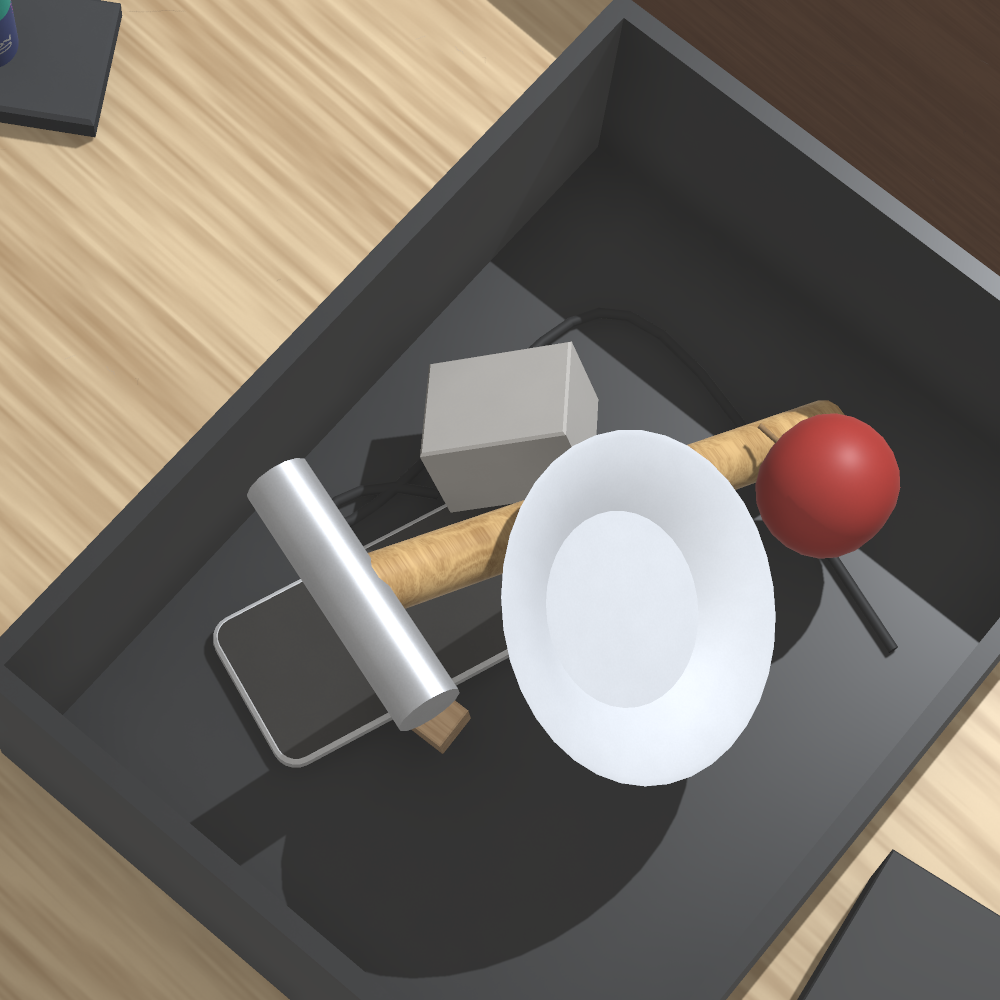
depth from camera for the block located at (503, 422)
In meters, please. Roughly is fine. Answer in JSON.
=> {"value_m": 1.2}
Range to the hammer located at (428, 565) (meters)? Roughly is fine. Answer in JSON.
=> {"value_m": 1.1}
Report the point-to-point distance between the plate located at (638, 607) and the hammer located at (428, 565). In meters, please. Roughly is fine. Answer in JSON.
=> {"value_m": 0.1}
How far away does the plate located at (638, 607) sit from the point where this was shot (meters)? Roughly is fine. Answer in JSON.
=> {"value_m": 1.2}
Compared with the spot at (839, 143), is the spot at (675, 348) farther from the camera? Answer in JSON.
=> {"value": false}
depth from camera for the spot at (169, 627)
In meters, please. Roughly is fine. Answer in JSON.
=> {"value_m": 1.2}
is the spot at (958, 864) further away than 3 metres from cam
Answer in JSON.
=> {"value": false}
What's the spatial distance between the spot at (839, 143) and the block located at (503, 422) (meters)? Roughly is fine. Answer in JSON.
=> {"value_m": 0.8}
